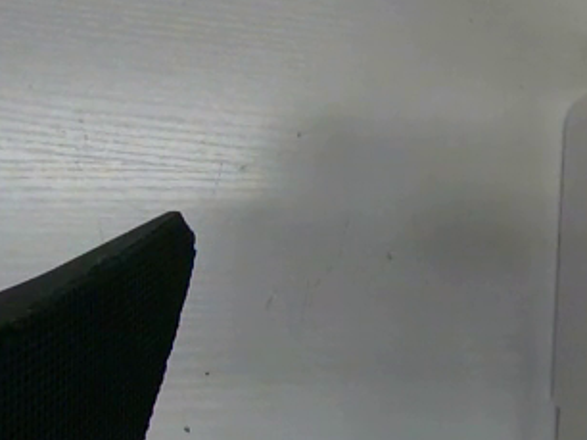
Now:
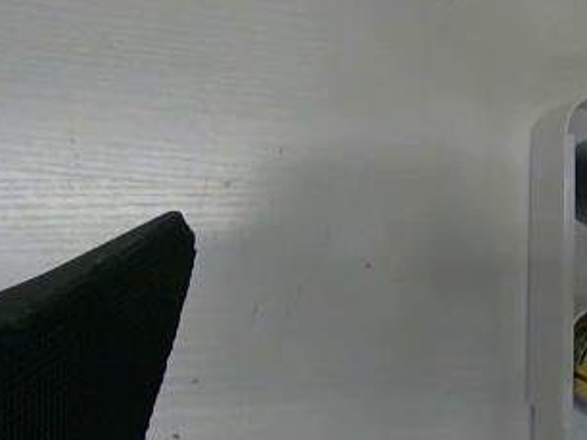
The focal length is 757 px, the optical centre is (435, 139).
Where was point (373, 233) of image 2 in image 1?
[394, 223]
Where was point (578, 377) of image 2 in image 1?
out of view
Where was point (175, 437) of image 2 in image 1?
[186, 430]
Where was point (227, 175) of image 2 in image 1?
[242, 159]
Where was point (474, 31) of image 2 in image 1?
[507, 10]
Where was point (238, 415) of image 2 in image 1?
[251, 410]
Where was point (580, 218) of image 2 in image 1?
out of view
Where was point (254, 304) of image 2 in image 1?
[269, 295]
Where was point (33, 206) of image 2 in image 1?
[40, 188]
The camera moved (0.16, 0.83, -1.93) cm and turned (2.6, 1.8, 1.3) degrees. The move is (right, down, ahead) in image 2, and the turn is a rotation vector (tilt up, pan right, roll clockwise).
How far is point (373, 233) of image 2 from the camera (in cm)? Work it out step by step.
In image 1: (394, 223)
Lens distortion: small
With the camera's turn undone = (394, 223) rotated by (-2.6, -1.8, -1.3) degrees = (372, 259)
Shift in y = 259 − 233 = 26 px
Pixels from centre = 259 − 139 = 120 px
Depth = (focal length × move down − pixels from centre × move ahead) / shift = (757 × 0.83 − 120 × (-1.93)) / 26 = (628.31 − (-231.6)) / 26 = 859.91 / 26 = 33.1 cm
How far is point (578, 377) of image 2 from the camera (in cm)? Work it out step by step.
In image 1: out of view, so can't triangulate
Depth by eye ≈ 29.4 cm
